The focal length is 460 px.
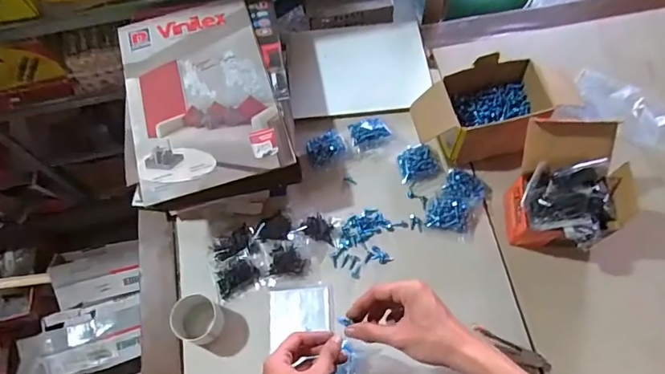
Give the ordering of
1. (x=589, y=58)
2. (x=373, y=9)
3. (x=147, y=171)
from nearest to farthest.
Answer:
1. (x=147, y=171)
2. (x=589, y=58)
3. (x=373, y=9)

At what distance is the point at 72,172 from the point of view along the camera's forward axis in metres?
1.316

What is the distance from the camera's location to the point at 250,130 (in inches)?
25.72

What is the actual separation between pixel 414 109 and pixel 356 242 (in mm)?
221

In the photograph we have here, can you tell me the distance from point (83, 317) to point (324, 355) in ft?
3.625

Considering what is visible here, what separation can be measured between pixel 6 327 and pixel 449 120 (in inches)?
56.45

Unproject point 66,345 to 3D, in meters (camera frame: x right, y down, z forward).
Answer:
(-0.743, 0.443, 1.294)

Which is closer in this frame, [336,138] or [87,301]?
[336,138]

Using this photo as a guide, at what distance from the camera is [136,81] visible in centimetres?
70.4

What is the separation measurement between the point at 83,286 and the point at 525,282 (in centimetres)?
122.3

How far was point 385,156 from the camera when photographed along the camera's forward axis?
0.747 meters

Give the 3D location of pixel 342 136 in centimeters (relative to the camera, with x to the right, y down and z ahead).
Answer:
(1.6, -8.3, 75.8)

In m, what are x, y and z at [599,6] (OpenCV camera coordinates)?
(0.665, -0.451, 1.155)

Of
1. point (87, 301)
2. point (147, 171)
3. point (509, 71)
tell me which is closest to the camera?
point (147, 171)

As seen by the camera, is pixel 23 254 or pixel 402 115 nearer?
pixel 402 115

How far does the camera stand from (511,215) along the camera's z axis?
2.252 ft

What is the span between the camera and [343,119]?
77.2cm

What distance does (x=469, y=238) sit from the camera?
2.263ft

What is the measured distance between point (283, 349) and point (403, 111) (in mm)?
433

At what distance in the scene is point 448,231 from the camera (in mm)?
694

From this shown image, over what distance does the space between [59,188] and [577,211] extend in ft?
4.263

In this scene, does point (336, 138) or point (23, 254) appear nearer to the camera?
point (336, 138)

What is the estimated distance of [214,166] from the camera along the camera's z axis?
635 mm
